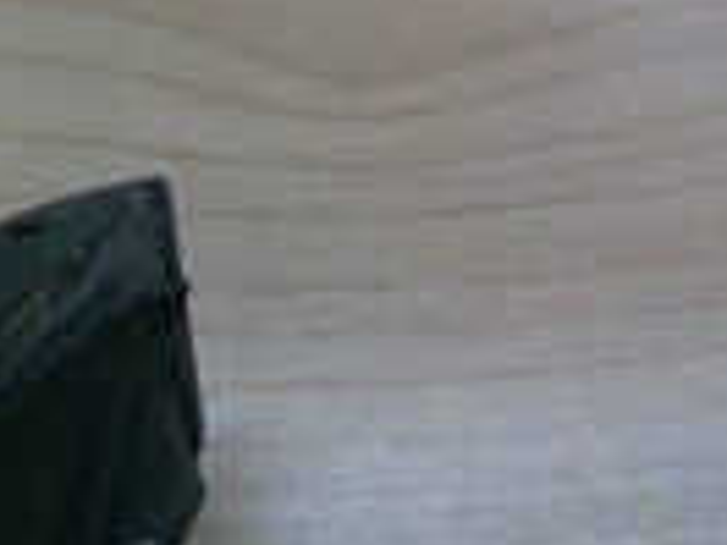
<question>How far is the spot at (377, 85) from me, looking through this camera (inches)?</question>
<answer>about 6.3 in</answer>
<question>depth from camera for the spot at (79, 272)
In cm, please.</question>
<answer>about 8.2 cm</answer>
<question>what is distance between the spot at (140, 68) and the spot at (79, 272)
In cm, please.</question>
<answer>about 8.6 cm</answer>
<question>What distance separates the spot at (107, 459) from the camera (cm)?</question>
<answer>about 8.6 cm</answer>
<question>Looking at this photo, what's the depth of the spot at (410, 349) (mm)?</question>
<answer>about 142 mm</answer>
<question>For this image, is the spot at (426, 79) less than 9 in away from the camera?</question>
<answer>yes</answer>
